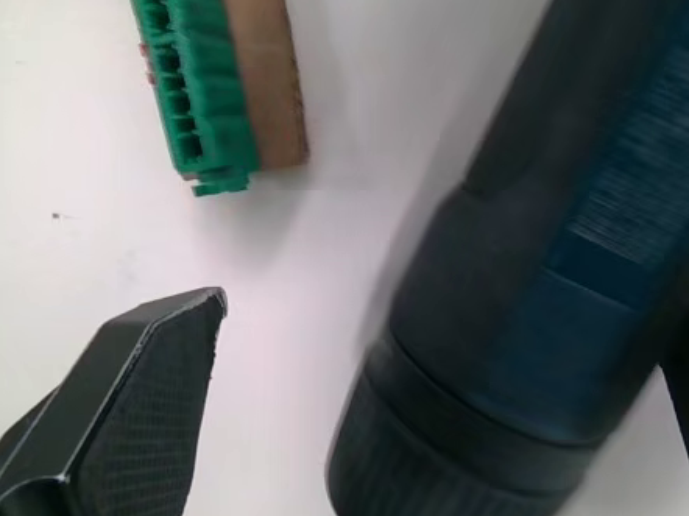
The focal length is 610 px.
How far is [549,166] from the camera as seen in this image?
0.075 m

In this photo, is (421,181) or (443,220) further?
(421,181)

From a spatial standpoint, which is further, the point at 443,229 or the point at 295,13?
the point at 295,13

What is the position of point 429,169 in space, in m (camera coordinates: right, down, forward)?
(0.016, -0.016, 0.111)

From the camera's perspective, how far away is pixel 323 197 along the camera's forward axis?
120 millimetres

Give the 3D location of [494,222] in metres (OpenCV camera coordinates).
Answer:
(0.020, -0.005, 0.080)

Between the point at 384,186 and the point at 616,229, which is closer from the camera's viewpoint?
the point at 616,229

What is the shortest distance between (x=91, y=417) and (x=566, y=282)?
0.056m

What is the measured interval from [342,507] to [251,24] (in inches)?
3.28

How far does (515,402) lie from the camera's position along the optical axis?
0.267 ft

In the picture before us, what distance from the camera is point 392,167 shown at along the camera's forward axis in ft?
0.372

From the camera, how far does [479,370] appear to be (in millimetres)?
82

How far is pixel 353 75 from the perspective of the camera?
0.111 metres

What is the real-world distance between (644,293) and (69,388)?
0.222ft

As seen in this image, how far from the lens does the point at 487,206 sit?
8.1cm

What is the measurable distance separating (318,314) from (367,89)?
0.148ft

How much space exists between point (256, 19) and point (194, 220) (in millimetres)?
43

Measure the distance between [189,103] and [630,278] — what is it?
0.075 meters

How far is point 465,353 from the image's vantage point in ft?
0.273

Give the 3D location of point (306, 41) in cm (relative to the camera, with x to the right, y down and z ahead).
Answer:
(-0.7, -4.0, 11.4)

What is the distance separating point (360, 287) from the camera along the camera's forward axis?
12.2cm
